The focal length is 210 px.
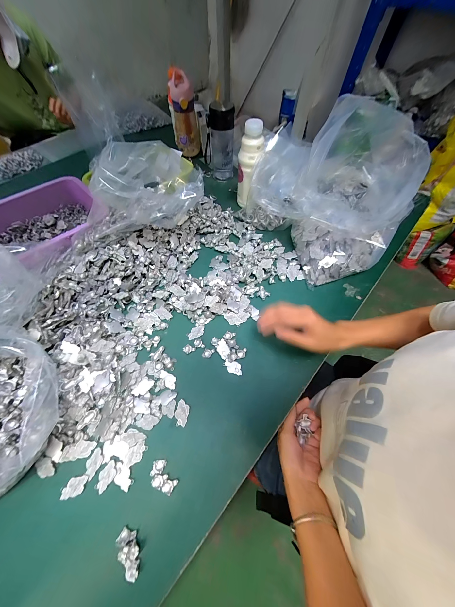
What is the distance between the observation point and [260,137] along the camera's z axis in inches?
18.32

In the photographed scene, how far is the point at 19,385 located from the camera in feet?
0.978

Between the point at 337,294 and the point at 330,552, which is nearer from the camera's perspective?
the point at 330,552

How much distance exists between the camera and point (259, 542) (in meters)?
0.734

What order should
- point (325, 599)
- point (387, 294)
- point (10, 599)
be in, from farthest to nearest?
point (387, 294) > point (10, 599) > point (325, 599)

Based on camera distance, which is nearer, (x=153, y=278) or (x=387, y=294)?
(x=153, y=278)

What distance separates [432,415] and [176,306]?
1.288 ft

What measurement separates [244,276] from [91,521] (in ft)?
1.507

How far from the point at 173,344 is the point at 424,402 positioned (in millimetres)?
355

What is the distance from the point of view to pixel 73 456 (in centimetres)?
31.2

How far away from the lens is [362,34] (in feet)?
4.645

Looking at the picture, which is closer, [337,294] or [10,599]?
[10,599]

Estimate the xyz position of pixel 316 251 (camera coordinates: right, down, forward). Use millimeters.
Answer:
(198, -116, 463)

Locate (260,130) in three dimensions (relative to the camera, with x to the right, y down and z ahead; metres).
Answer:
(0.073, -0.382, 0.459)

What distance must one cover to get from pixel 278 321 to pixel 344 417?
0.154m

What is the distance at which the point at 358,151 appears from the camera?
0.497 m

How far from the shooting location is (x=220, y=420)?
35.1 cm

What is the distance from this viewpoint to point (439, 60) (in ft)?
3.514

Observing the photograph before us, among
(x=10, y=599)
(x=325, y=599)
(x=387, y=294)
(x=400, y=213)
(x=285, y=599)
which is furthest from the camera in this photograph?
(x=387, y=294)

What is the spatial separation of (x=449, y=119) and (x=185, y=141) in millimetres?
1469

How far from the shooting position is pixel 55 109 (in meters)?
0.740

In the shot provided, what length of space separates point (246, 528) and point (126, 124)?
1.596 m

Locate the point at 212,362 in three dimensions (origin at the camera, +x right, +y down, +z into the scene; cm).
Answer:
(-2.7, 11.0, 38.4)
